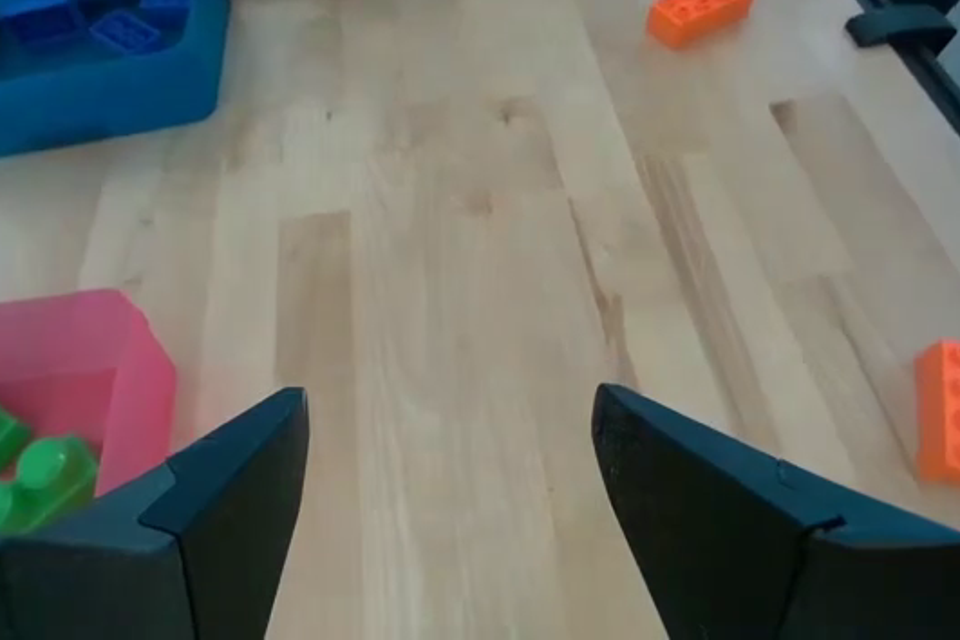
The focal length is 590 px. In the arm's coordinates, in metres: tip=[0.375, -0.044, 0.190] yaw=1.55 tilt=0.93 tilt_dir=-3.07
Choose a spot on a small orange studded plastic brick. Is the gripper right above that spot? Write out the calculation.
Small orange studded plastic brick: pixel (941, 451)
Where the gripper would land: (477, 585)
Gap right in the image ≈ 0.207 m
Gap up in the image ≈ 0.046 m
Image right, in the arm's axes = (cos(yaw), sin(yaw)) = (cos(1.55), sin(1.55)) = (0.021, 1.000)
Image up, in the arm's axes = (-sin(yaw), cos(yaw)) = (-1.000, 0.021)
Move = gap right × image right + gap up × image up = 0.207 × (0.021, 1.000) + 0.046 × (-1.000, 0.021) = (-0.042, 0.208) m
New position = tip + move = (0.375, -0.044) + (-0.042, 0.208) = (0.333, 0.164) m
Distance to move = √((-0.042)² + 0.208²) = 0.212 m
Lined up (within 0.02 m)? 0.212 ≥ 0.02, so no
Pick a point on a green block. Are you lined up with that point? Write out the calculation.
Green block: pixel (8, 507)
Where the gripper would land: (477, 585)
Gap right in the image ≈ -0.228 m
Gap up in the image ≈ 0.035 m
Image right, in the arm's axes = (cos(yaw), sin(yaw)) = (cos(1.55), sin(1.55)) = (0.021, 1.000)
Image up, in the arm's axes = (-sin(yaw), cos(yaw)) = (-1.000, 0.021)
Move = gap right × image right + gap up × image up = -0.228 × (0.021, 1.000) + 0.035 × (-1.000, 0.021) = (-0.040, -0.227) m
New position = tip + move = (0.375, -0.044) + (-0.040, -0.227) = (0.335, -0.271) m
Distance to move = √((-0.040)² + (-0.227)²) = 0.230 m
Lined up (within 0.02 m)? 0.230 ≥ 0.02, so no
